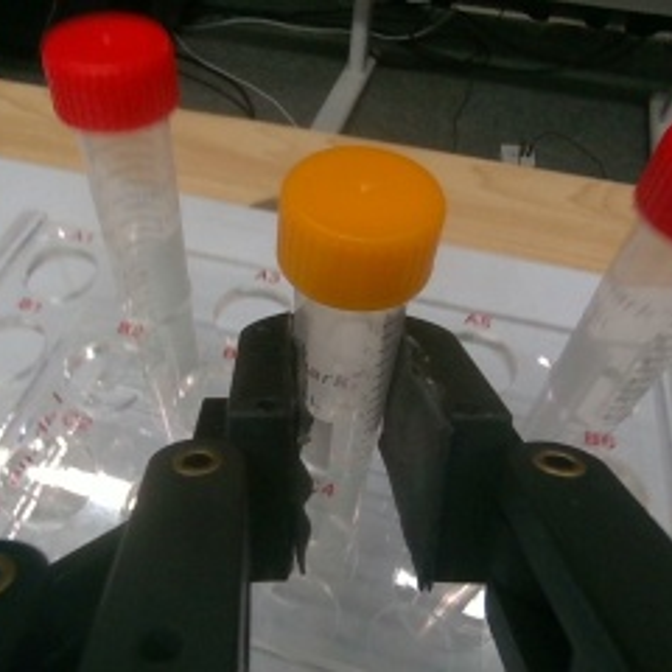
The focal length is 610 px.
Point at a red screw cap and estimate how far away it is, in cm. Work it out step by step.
Pixel: (107, 49)
Opposite edges: (48, 81), (173, 62)
Apparent span = sqrt((173 - 48)^2 + (81 - 62)^2) = 126 px
Actual span ≈ 2.0 cm
Distance = focal length * actual span / apparent span = 610 * 2.0 / 126 = 9.7 cm
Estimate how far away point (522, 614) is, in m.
0.070
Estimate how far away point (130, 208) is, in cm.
11.4
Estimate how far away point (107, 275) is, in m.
0.144
